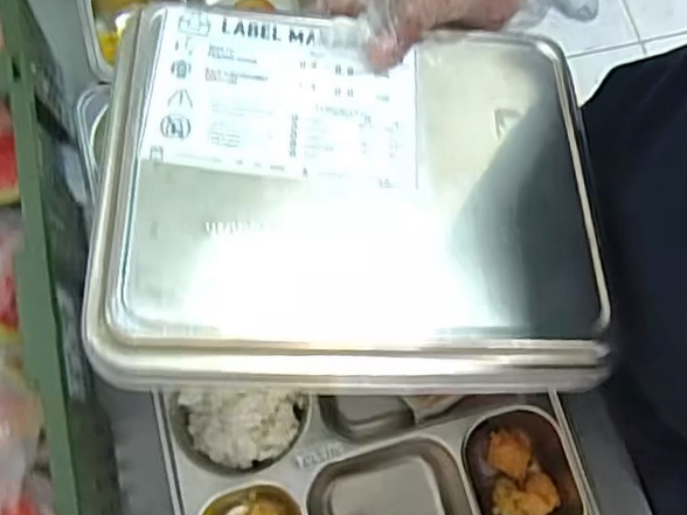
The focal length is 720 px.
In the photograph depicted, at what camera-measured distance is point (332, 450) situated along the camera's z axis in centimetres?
52.5

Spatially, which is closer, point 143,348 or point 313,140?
point 143,348

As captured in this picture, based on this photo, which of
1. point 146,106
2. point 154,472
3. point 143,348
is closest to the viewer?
point 143,348

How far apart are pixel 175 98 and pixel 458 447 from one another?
0.31 metres

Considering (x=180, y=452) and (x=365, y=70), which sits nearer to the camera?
(x=365, y=70)

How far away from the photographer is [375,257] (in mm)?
384

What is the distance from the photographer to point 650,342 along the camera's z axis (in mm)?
444

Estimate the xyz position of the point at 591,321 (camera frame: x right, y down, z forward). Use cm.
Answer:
(13.1, 3.3, 38.5)

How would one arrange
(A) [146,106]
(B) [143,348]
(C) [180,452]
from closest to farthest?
(B) [143,348], (A) [146,106], (C) [180,452]

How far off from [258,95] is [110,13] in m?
0.29

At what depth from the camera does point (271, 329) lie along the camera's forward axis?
1.167 feet

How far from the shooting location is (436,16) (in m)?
0.43

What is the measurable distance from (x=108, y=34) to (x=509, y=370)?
0.46 meters

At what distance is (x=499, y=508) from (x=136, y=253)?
339 millimetres

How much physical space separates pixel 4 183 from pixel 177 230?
273 millimetres

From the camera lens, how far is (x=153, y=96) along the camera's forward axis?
0.39m

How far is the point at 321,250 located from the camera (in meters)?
0.38

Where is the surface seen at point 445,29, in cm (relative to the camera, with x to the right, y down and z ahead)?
(6.4, -14.4, 44.5)

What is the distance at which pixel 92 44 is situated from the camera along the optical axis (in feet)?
1.93

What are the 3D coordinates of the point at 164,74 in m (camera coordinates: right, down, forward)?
(-0.100, -0.103, 0.396)

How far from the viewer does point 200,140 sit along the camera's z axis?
384 mm

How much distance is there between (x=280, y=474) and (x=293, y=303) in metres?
0.20

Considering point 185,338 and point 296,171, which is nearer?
point 185,338
